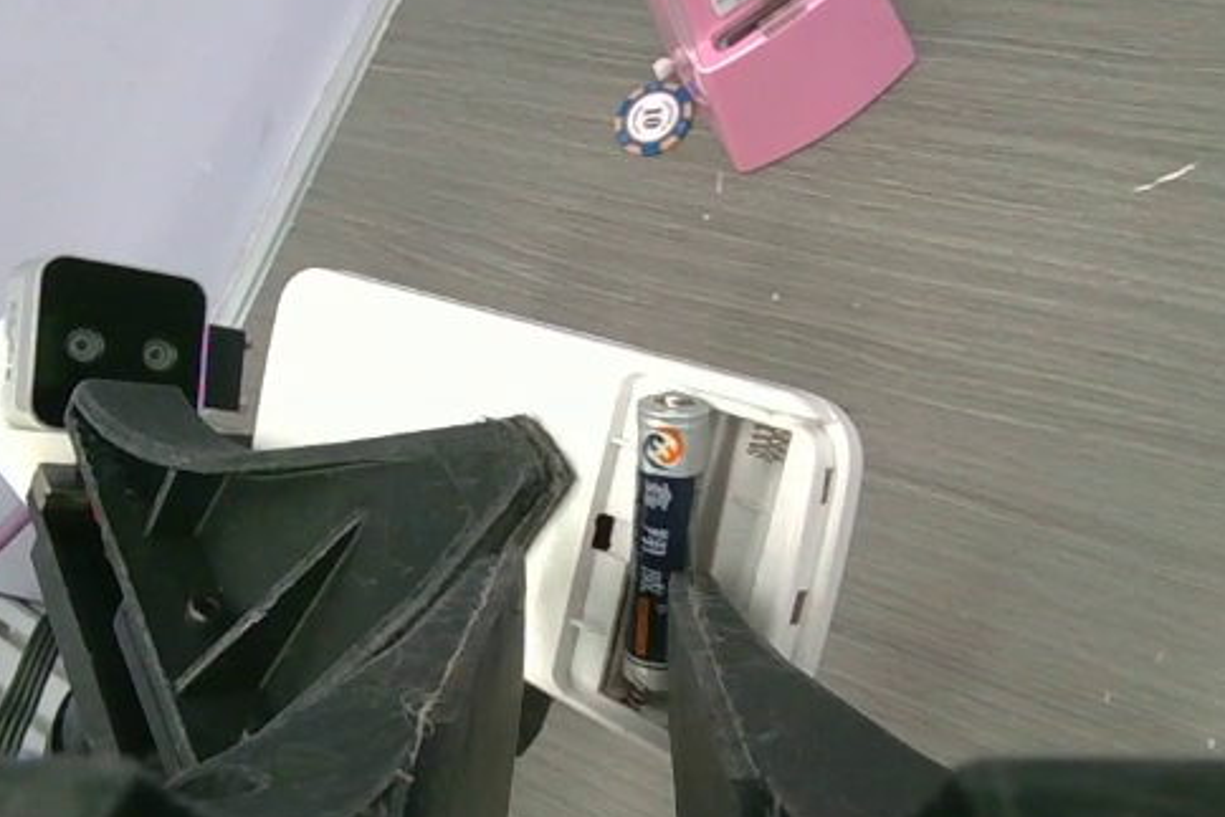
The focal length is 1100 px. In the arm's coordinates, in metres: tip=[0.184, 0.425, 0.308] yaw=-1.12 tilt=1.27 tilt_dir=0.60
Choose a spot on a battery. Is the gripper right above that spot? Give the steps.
Battery: pixel (671, 413)
Spot straight below the gripper: (612, 602)
Error right in the image ≈ 0.015 m
Error up in the image ≈ 0.020 m
Image right, in the arm's axes = (cos(yaw), sin(yaw)) = (cos(-1.12), sin(-1.12)) = (0.436, -0.900)
Image up, in the arm's axes = (-sin(yaw), cos(yaw)) = (0.900, 0.436)
Move = error right · image right + error up · image up = 0.015 · (0.436, -0.900) + 0.020 · (0.900, 0.436) = (0.025, -0.005) m
New position = tip + move = (0.184, 0.425) + (0.025, -0.005) = (0.209, 0.420) m
Distance to move = √(0.025² + (-0.005)²) = 0.025 m
Lined up (within 0.02 m)? 0.025 ≥ 0.02, so no
